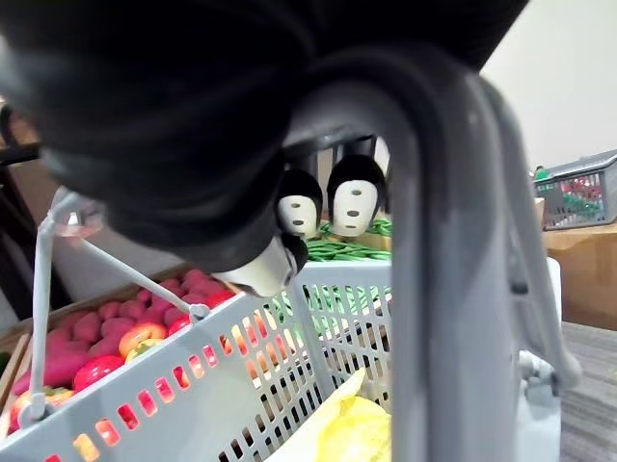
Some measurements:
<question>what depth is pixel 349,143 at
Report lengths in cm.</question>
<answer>9.4</answer>
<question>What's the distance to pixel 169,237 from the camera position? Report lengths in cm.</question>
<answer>6.9</answer>
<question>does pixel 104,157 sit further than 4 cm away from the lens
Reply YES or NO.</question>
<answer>YES.</answer>
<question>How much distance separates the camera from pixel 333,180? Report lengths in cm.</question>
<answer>9.6</answer>
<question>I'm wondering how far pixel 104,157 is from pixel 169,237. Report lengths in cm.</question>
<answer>2.3</answer>
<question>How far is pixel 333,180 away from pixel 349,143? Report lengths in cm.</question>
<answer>1.3</answer>
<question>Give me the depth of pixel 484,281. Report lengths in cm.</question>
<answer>4.8</answer>
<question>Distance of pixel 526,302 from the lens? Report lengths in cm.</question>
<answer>10.3</answer>
